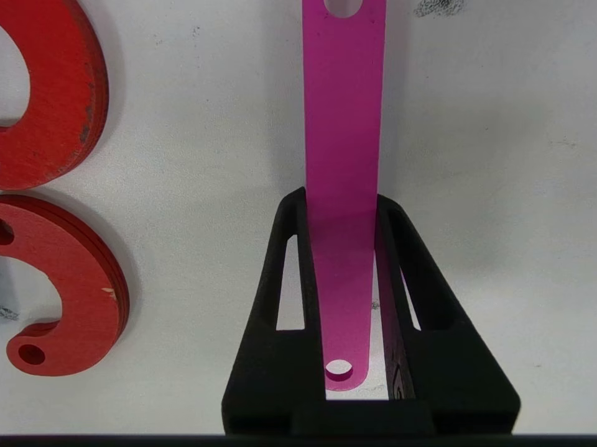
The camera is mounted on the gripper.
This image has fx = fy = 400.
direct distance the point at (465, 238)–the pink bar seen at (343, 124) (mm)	59
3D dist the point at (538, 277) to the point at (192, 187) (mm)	117
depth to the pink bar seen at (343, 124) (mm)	98
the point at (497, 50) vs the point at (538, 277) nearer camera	point at (497, 50)
